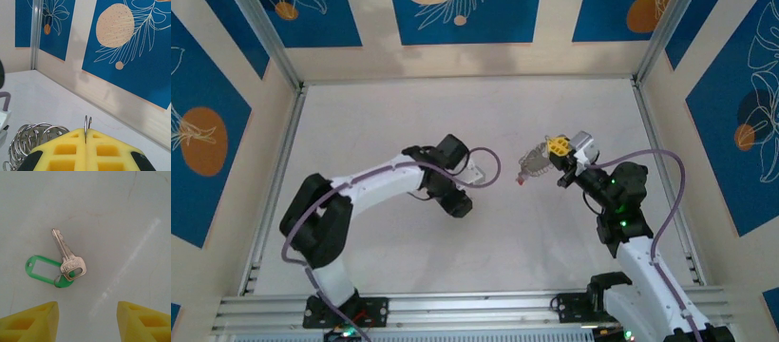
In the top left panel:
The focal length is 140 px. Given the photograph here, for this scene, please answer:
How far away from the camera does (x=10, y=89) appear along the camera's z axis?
0.635 metres

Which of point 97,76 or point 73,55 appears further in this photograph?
point 73,55

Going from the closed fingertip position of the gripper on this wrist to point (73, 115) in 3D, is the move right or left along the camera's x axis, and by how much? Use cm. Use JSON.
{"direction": "left", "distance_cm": 4.8}

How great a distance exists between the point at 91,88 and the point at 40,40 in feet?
1.542

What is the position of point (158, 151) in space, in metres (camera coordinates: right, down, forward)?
(0.256, 0.231, 0.486)

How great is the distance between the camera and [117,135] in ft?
1.681

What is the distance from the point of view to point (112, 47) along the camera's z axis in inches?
23.23

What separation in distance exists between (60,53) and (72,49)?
0.312 feet

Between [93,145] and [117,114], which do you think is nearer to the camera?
[93,145]

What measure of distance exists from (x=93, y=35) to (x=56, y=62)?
295 millimetres

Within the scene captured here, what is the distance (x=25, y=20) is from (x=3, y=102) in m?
0.508

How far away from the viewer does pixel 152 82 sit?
52.1cm

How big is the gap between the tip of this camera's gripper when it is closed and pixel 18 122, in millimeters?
445

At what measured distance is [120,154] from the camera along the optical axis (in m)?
0.063

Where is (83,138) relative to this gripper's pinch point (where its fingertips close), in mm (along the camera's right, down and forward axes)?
(-2, -5, -18)

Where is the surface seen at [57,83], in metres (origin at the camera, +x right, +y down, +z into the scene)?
(-0.164, -0.011, 0.808)

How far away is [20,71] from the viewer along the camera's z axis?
35.89 inches

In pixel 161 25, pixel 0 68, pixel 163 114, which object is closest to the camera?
pixel 0 68

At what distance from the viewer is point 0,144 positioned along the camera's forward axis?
0.719 ft

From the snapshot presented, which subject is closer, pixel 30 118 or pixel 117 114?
pixel 30 118

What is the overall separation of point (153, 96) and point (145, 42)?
0.201 meters

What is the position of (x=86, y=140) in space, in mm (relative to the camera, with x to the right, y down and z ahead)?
(1, 29, 74)

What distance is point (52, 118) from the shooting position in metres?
0.521

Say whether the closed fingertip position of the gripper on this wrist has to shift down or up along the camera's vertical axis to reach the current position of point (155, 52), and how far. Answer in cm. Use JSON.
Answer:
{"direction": "up", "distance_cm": 15.2}

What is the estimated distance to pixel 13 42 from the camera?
799mm

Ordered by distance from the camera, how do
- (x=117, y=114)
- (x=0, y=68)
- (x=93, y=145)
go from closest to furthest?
1. (x=93, y=145)
2. (x=0, y=68)
3. (x=117, y=114)

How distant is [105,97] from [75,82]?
19.3 cm
